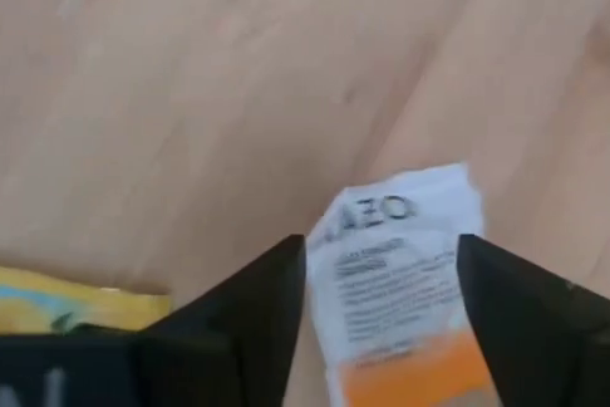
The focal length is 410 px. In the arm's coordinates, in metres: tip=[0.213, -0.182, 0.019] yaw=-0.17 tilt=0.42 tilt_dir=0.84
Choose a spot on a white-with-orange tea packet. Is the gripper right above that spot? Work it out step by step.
White-with-orange tea packet: pixel (401, 283)
Where the gripper would land: (362, 244)
Offset right in the image: about 0.014 m
Offset up in the image: about -0.014 m
Image right, in the arm's axes = (cos(yaw), sin(yaw)) = (cos(-0.17), sin(-0.17)) = (0.986, -0.169)
Image up, in the arm's axes = (-sin(yaw), cos(yaw)) = (0.169, 0.986)
Move = offset right * image right + offset up * image up = 0.014 * (0.986, -0.169) + (-0.014) * (0.169, 0.986) = (0.011, -0.016) m
Goal = tip + move = (0.213, -0.182) + (0.011, -0.016) = (0.224, -0.198) m
Length of the move = sqrt(0.011^2 + (-0.016)^2) = 0.019 m
Lined up (within 0.02 m)? 0.019 < 0.02, so yes
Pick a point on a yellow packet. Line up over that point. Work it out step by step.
Yellow packet: pixel (18, 309)
Where the gripper would land: (362, 244)
Offset right in the image: about -0.102 m
Offset up in the image: about -0.016 m
Image right, in the arm's axes = (cos(yaw), sin(yaw)) = (cos(-0.17), sin(-0.17)) = (0.986, -0.169)
Image up, in the arm's axes = (-sin(yaw), cos(yaw)) = (0.169, 0.986)
Move = offset right * image right + offset up * image up = -0.102 * (0.986, -0.169) + (-0.016) * (0.169, 0.986) = (-0.103, 0.001) m
Goal = tip + move = (0.213, -0.182) + (-0.103, 0.001) = (0.110, -0.181) m
Length of the move = sqrt((-0.103)^2 + 0.001^2) = 0.103 m
Lined up before moving (within 0.02 m)? 0.103 >= 0.02, so no
